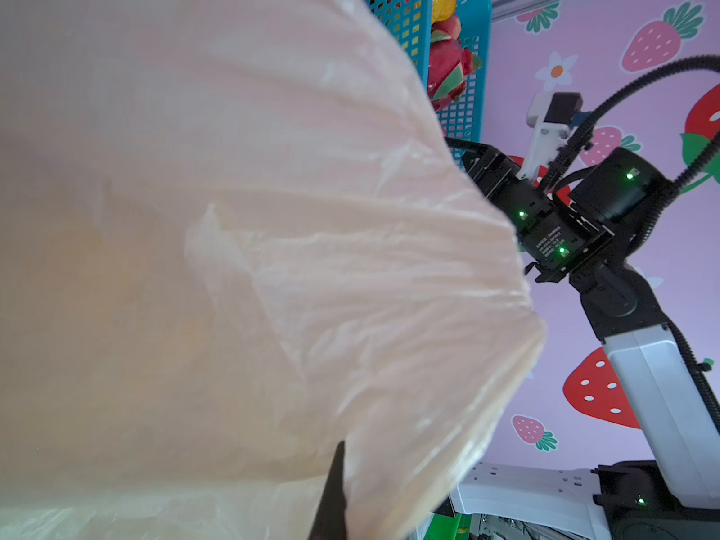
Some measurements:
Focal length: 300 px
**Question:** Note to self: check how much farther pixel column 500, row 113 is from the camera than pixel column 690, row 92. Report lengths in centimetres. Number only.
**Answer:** 14.8

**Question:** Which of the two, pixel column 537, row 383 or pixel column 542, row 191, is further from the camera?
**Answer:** pixel column 537, row 383

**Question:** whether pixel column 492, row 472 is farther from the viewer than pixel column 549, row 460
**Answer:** no

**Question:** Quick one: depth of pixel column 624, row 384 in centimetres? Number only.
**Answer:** 30.3

